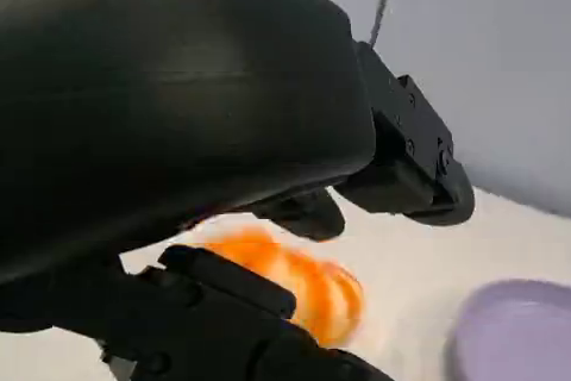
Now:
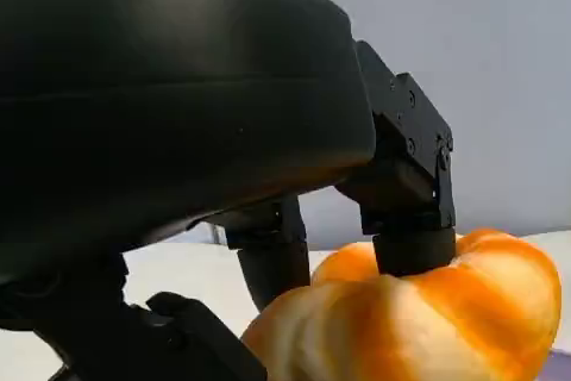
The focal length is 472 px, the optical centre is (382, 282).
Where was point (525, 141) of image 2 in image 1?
out of view
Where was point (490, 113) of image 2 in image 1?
out of view
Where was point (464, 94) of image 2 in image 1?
out of view
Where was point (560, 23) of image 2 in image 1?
out of view
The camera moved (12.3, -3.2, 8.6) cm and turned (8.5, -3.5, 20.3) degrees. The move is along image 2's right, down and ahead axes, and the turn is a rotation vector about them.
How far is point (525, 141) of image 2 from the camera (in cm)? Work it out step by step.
Same point in image 1: out of view, so can't triangulate
Depth: about 40.8 cm
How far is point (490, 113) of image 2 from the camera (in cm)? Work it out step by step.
Same point in image 1: out of view, so can't triangulate
Depth: about 39.7 cm
